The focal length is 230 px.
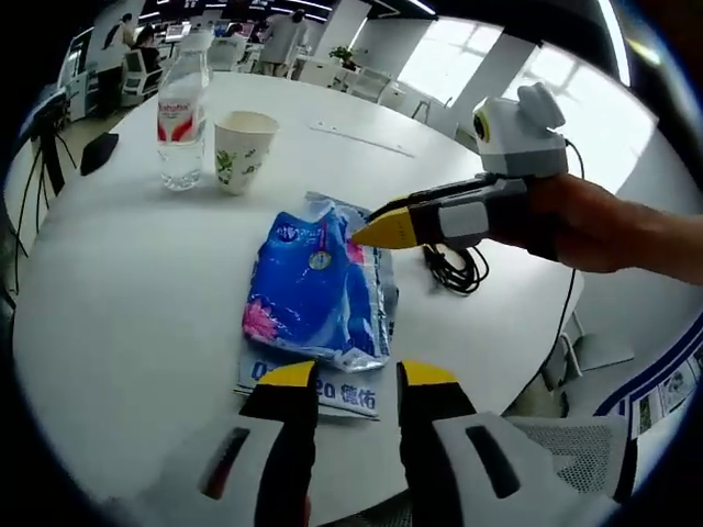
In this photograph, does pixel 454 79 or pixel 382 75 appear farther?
pixel 454 79

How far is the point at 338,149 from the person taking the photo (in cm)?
39.8

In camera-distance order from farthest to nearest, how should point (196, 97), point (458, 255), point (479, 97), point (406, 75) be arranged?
1. point (406, 75)
2. point (479, 97)
3. point (458, 255)
4. point (196, 97)

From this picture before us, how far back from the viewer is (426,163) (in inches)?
22.67

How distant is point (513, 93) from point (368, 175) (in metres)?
2.96

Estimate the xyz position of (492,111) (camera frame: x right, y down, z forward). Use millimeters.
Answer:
(92, -104, 115)

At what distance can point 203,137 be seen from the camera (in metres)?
0.18

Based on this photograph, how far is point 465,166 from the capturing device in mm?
820

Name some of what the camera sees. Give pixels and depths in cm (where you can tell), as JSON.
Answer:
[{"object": "white desk", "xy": [121, 318]}, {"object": "paper cup", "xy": [243, 152], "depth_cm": 18.4}, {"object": "blue tissue pack", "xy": [319, 288], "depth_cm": 17.0}, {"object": "water bottle", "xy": [182, 111]}, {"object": "coiled black cable", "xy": [452, 269]}, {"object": "flatter printed packet", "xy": [328, 391], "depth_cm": 13.4}]

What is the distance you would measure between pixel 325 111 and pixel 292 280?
0.57m

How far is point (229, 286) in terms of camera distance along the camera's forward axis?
0.17m

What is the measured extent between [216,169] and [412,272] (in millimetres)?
252

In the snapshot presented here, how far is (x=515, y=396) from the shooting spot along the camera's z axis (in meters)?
0.21

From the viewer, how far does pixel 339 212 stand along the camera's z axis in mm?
197

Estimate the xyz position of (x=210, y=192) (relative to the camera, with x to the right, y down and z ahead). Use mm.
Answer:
(-166, -78, 212)

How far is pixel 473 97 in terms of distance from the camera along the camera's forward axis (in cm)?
223.1

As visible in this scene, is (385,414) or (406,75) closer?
(385,414)

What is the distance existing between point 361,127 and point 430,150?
279 millimetres
